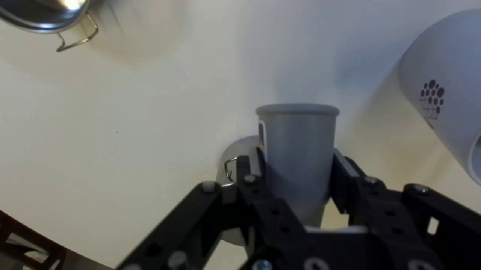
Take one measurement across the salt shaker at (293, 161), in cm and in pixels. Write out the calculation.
Actual span ≈ 3.7 cm
Endpoints: (264, 158), (331, 167)
Span in the image = √((331 − 264)² + (167 − 158)²) = 68 px
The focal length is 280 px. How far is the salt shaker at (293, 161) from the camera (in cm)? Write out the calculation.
Distance from the camera = focal length × actual span / span in the image = 280 × 3.7 / 68 = 15.2 cm
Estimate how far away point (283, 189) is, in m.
0.149
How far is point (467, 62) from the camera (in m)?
0.150
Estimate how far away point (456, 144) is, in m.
0.150
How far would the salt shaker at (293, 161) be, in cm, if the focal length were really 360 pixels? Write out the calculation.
Distance from the camera = focal length × actual span / span in the image = 360 × 3.7 / 68 = 19.6 cm
